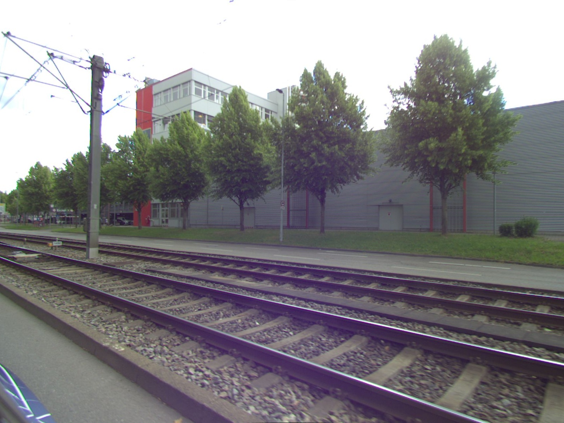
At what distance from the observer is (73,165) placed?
190 ft

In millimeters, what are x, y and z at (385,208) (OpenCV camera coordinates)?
(9347, -280, 31408)

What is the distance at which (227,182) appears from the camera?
31.4m

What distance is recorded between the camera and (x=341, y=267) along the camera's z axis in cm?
1176

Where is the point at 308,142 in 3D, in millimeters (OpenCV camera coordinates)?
(1920, -4821, 25405)

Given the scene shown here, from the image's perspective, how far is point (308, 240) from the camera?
25487mm

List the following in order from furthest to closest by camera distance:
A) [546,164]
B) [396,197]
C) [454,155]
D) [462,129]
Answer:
[396,197]
[546,164]
[454,155]
[462,129]

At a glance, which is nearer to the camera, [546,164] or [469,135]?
[469,135]

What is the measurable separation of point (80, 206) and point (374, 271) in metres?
52.3

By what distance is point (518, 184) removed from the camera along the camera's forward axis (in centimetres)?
2481

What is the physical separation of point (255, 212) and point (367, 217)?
14.6 meters

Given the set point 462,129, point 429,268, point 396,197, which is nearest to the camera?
point 429,268

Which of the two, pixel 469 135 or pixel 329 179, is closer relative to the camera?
pixel 469 135

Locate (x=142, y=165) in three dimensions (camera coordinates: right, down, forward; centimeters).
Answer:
(-1738, -559, 4468)

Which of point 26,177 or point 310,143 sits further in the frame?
point 26,177

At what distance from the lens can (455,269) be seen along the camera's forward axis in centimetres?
1158

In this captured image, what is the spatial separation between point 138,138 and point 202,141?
10783 mm

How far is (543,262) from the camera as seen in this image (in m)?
13.8

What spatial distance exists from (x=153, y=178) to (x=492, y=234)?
104ft

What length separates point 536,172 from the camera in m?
24.1

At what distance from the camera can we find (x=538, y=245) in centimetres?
1553

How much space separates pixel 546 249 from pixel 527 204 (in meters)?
11.5

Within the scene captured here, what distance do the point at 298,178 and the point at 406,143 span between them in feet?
27.3
